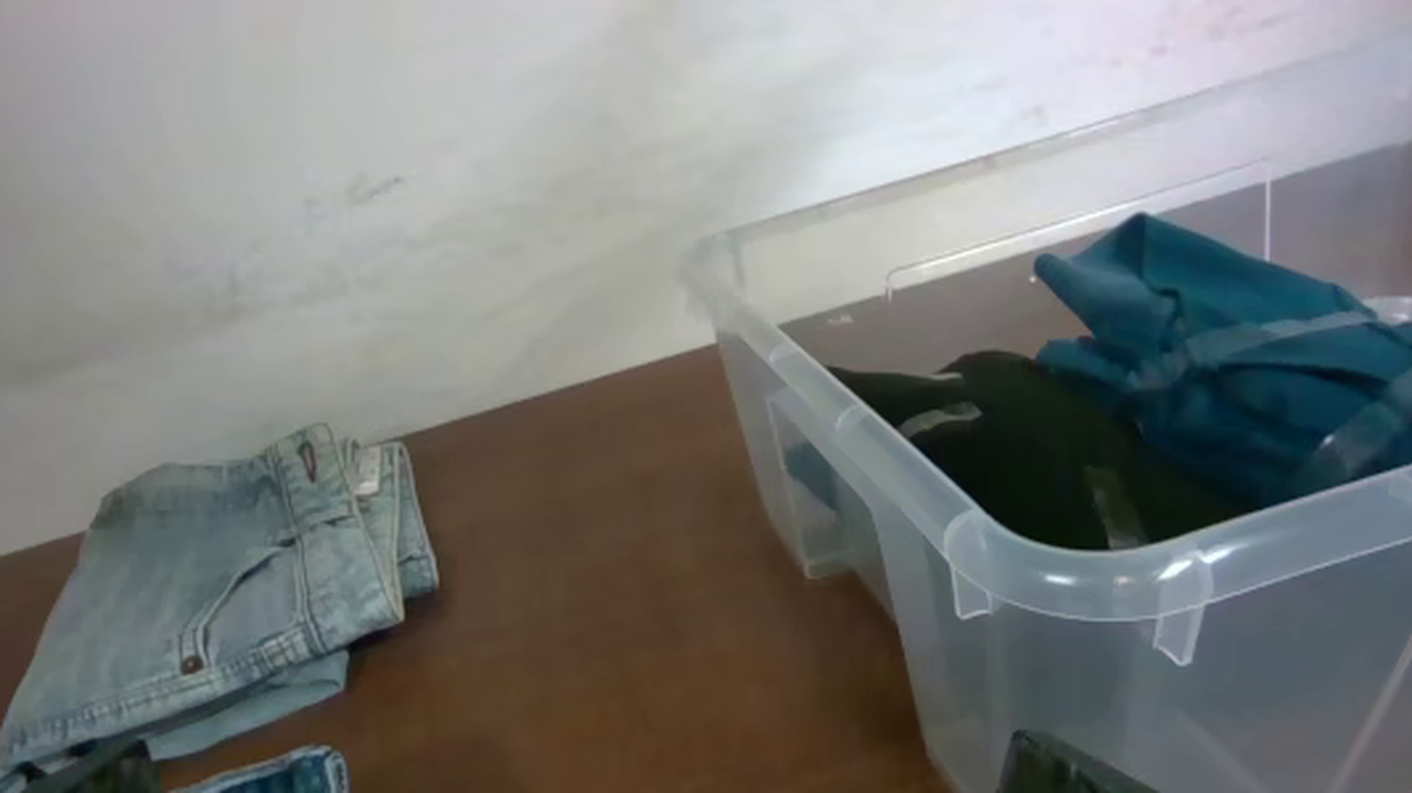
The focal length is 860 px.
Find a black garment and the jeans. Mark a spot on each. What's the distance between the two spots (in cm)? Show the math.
Black garment: at (1051, 463), depth ≈ 29.3 cm
Jeans: at (257, 559), depth ≈ 47.0 cm
Difference across the image ≈ 34.3 cm
Depth difference = 47.0 − 29.3 = 17.7 cm
Straight-line distance = √(difference across the image² + depth difference²) = √(34.3² + 17.7²) = 38.6 cm
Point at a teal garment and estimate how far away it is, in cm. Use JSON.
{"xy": [1267, 384], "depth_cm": 29.0}
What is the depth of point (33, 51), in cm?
50.1
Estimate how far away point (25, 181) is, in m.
0.530
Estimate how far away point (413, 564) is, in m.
0.446
